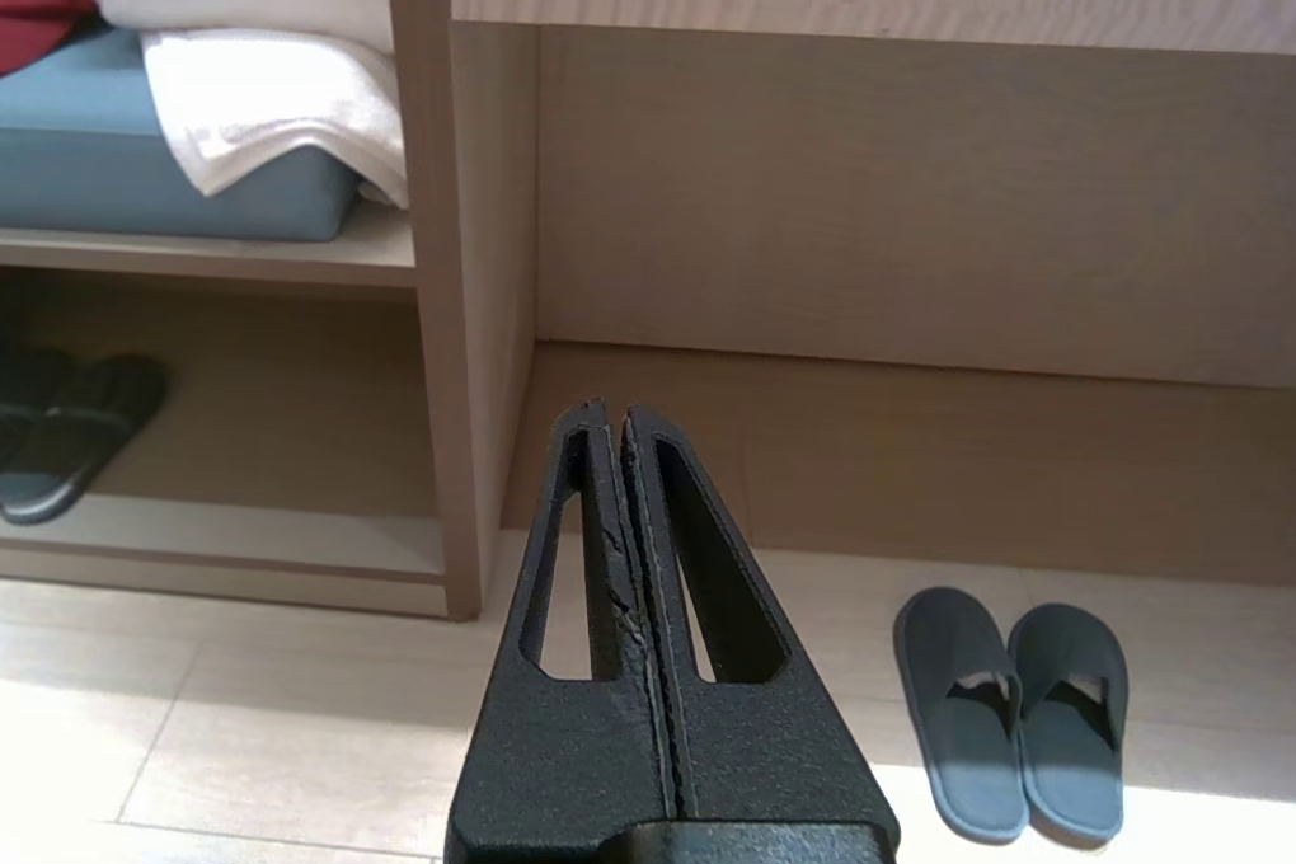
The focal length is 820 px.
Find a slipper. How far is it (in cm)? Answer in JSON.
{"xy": [958, 672], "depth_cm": 79.2}
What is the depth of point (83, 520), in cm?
88.9
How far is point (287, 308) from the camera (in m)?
1.18
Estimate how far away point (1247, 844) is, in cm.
72.0
